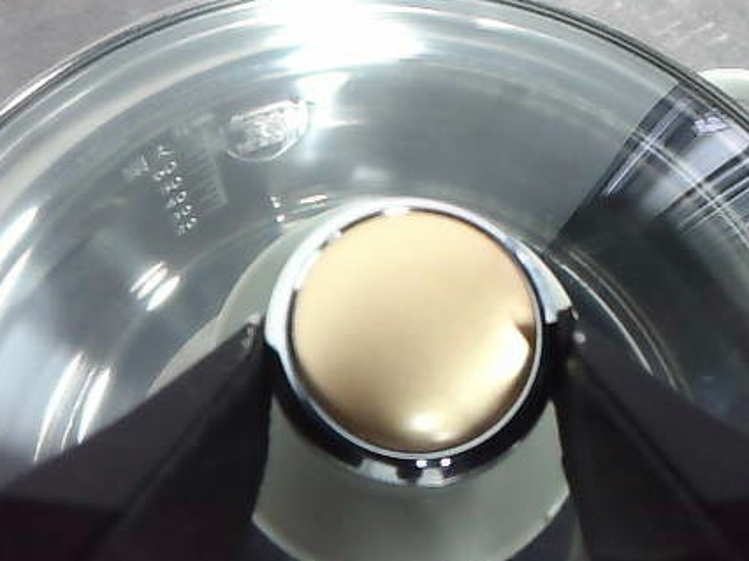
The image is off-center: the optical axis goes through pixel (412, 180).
Locate the lid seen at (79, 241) in 3D relative to the camera. Output x, y, z in inches, where the axes are x right, y down, z forward. (-3.3, 0.6, 7.9)
With axes x right, y down, z forward, give the vector in inches that goes from the camera to the round knob. (0.0, 0.8, 4.6)
